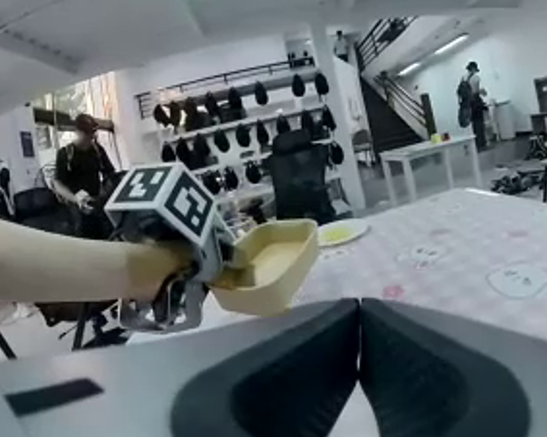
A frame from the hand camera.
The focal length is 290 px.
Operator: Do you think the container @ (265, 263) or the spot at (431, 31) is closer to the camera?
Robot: The container @ (265, 263).
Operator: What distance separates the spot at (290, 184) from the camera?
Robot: 230 centimeters.
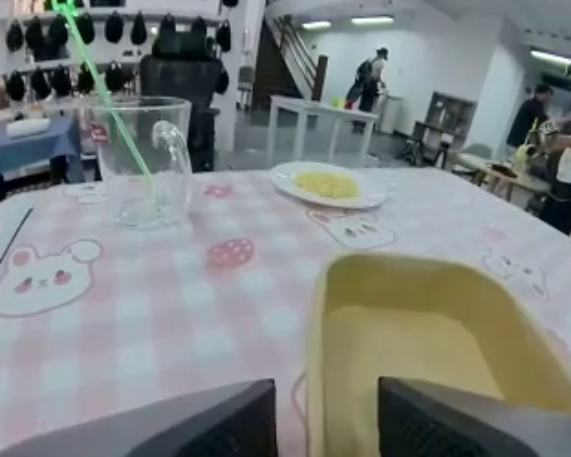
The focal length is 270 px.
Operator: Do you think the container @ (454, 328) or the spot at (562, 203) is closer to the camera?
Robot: The container @ (454, 328).
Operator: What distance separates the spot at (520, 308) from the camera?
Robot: 10 centimeters.
